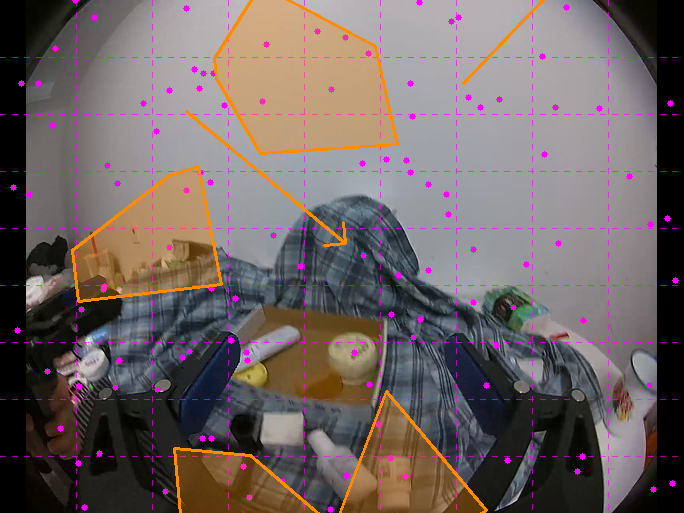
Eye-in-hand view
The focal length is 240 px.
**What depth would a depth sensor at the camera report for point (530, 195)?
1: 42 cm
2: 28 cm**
1

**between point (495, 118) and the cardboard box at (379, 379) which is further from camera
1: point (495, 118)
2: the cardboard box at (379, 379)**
1

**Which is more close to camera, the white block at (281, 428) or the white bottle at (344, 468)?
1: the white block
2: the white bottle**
2

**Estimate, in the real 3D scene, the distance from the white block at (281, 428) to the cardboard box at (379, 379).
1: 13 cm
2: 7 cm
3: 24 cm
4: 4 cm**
1

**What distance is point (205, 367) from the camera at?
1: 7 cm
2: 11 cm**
1

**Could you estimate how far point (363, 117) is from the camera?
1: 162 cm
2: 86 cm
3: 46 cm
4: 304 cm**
3

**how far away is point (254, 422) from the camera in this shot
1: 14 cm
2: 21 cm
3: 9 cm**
2

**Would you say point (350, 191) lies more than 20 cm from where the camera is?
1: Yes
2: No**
1

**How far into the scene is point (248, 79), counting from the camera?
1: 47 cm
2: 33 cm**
1

